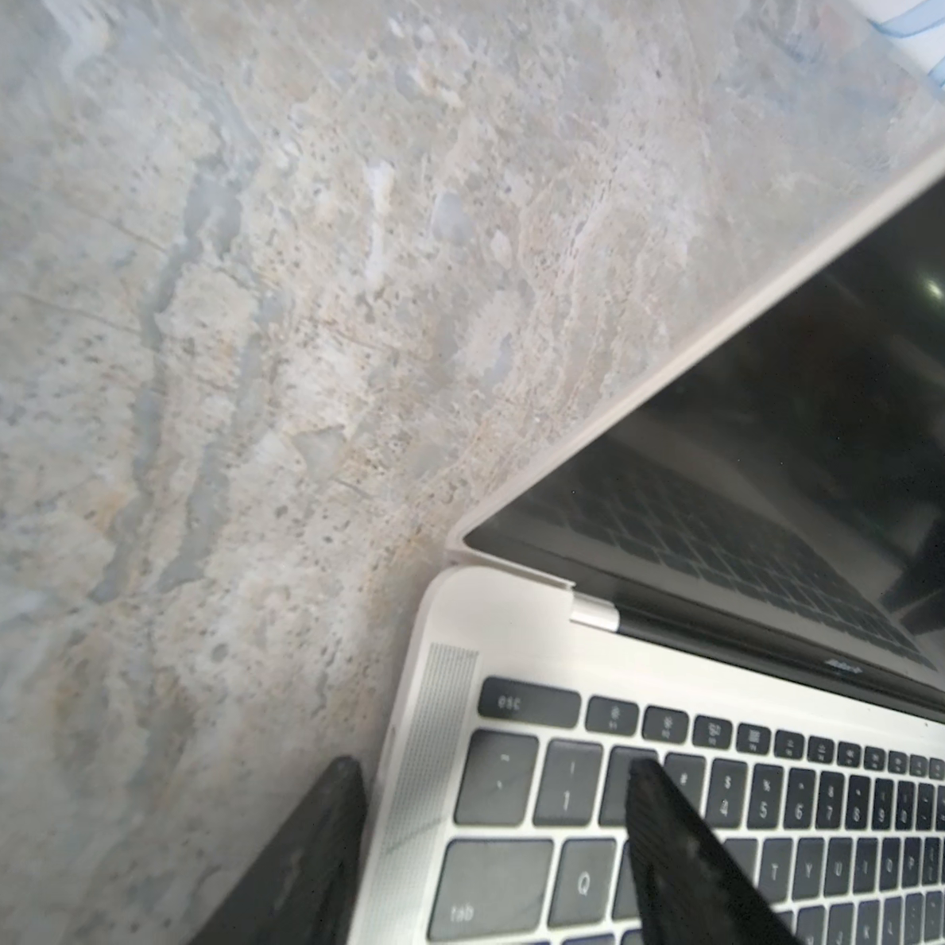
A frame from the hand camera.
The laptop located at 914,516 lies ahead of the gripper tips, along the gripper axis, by 1.7 centimetres.
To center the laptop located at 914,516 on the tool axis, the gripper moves 7.2 centimetres right and 4.1 centimetres up.
